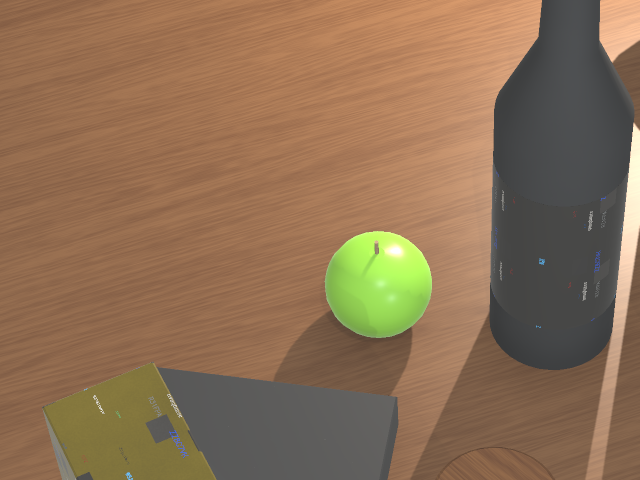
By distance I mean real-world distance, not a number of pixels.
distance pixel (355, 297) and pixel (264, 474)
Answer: Approx. 4.9 inches
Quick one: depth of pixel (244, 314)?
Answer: Approx. 47.6 inches
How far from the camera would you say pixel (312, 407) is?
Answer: Approx. 44.2 inches
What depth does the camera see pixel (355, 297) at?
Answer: Approx. 45.3 inches
